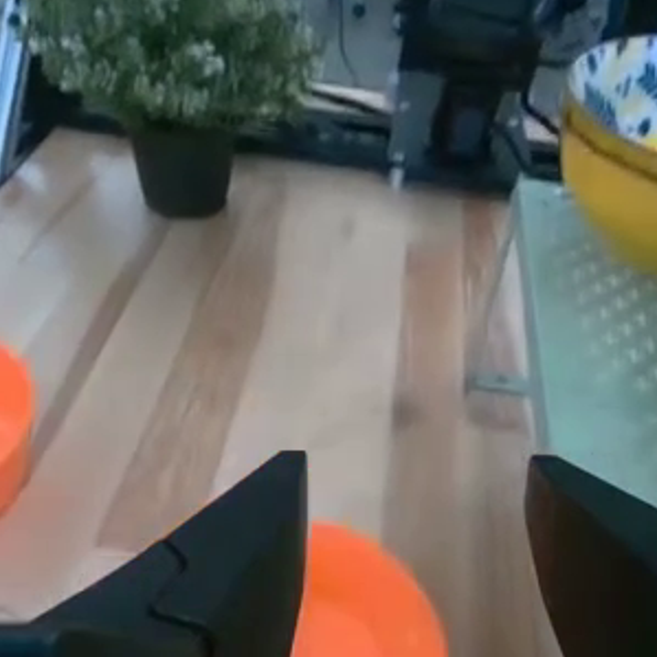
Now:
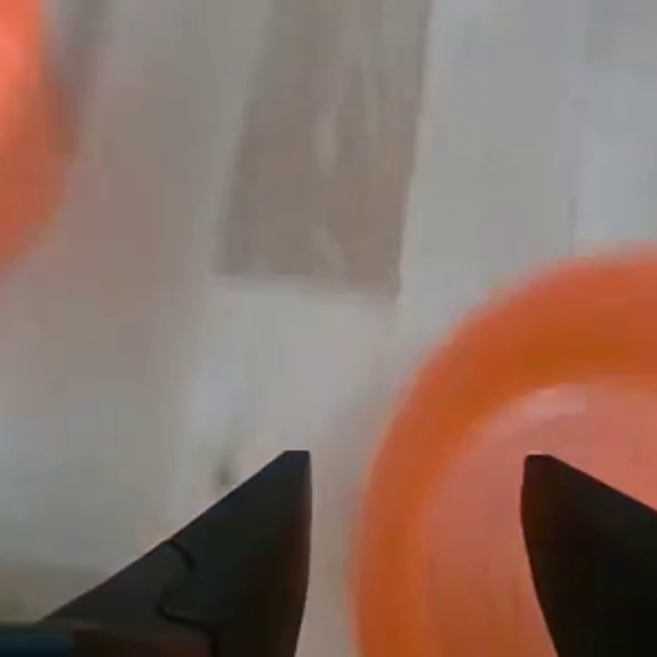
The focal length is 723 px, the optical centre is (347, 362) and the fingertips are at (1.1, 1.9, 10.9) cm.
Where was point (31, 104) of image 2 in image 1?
[14, 459]
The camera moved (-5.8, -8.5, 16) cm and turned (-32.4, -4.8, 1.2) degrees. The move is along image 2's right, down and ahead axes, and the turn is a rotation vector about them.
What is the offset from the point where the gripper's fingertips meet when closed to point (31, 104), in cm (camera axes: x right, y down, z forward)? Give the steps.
Match in image 1: (14, 459)
Lens distortion: too large to triangulate
Depth ≈ 16.1 cm
Right of the camera = (x - centre x) × depth / focal length = (31 - 347) × 16.1 / 723 = -7.0 cm
Down from the camera = (y - centre y) × depth / focal length = (104 - 362) × 16.1 / 723 = -5.7 cm
From the fingertips = (right, down, depth) - fingertips = (-7.0, -5.7, 16.1) - (1.1, 1.9, 10.9) = (-8.1, -7.6, 5.2) cm
Between the fingers? no
